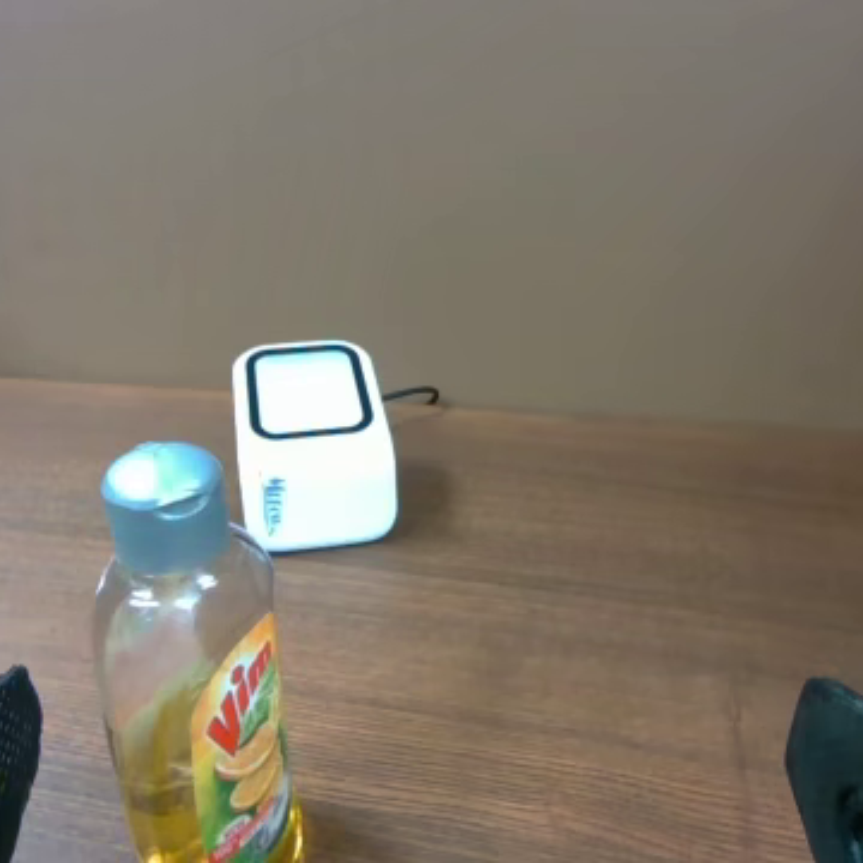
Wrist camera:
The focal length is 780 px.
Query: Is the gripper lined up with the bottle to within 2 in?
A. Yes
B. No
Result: B.
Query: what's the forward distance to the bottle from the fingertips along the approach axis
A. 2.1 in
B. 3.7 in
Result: B.
